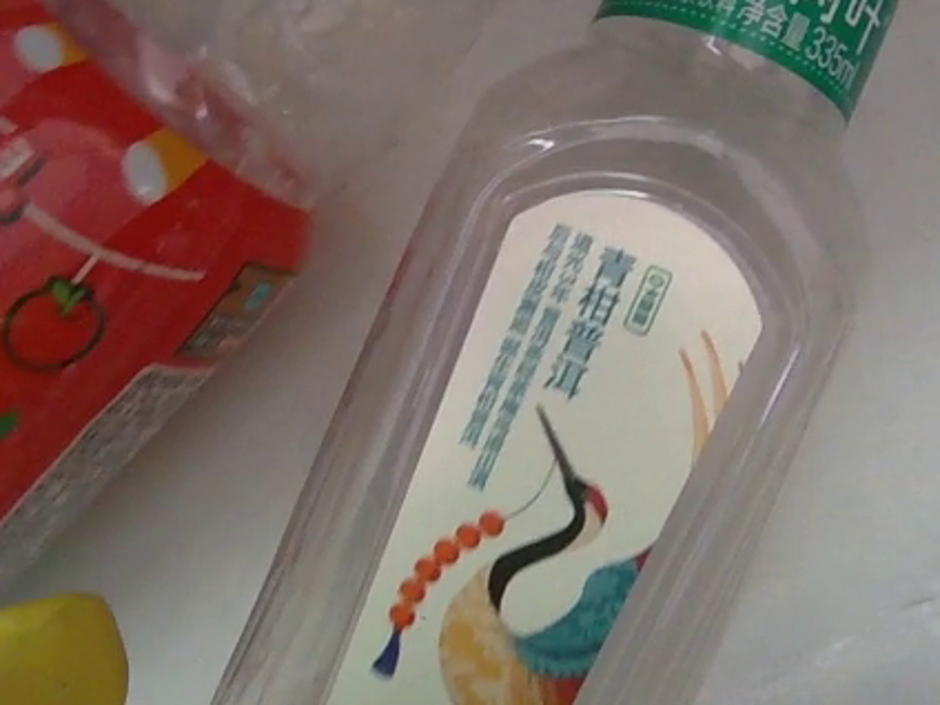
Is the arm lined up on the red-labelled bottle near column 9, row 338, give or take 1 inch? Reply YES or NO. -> NO
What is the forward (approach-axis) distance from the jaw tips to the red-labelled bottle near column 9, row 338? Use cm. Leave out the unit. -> 2
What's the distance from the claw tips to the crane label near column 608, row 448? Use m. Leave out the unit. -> 0.02
